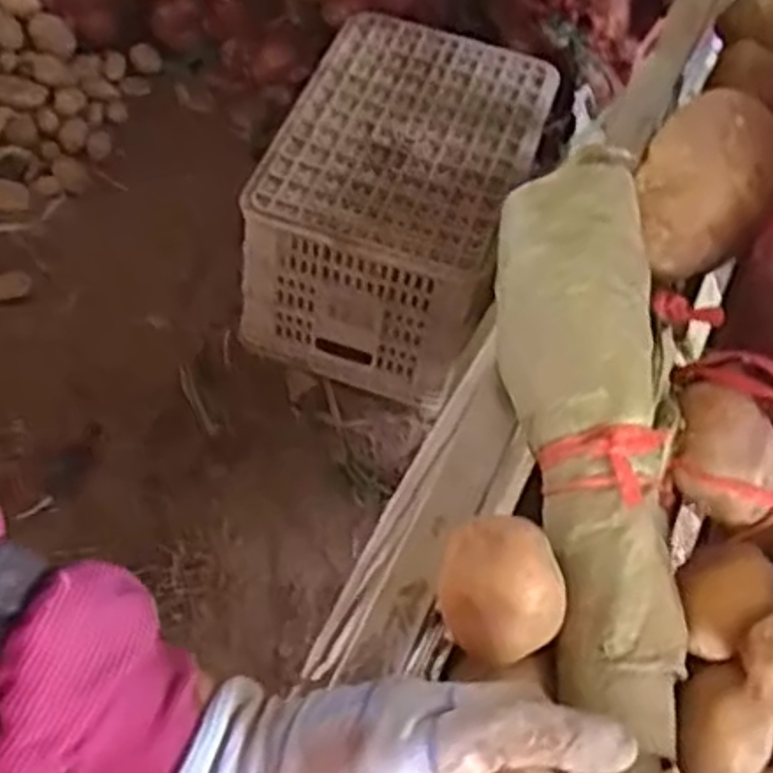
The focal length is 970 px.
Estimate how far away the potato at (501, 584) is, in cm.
41.2
